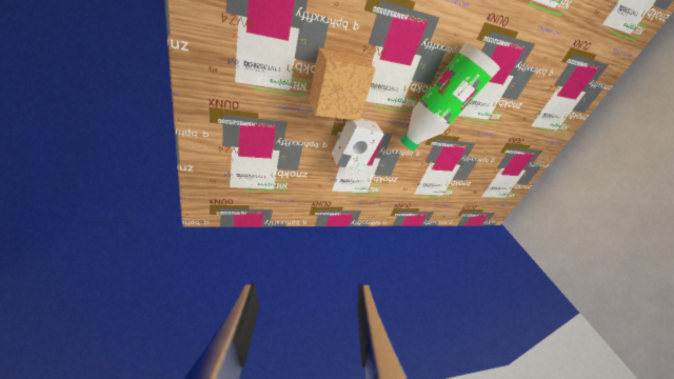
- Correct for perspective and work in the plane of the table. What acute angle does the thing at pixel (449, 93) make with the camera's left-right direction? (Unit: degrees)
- roughly 55 degrees
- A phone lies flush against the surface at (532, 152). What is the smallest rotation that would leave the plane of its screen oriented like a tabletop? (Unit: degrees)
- roughly 0 degrees
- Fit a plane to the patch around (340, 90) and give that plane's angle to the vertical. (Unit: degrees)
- roughly 90 degrees
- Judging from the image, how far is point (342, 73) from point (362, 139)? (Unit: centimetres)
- roughly 12 cm
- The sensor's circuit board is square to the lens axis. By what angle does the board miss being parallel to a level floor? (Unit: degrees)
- roughly 43 degrees
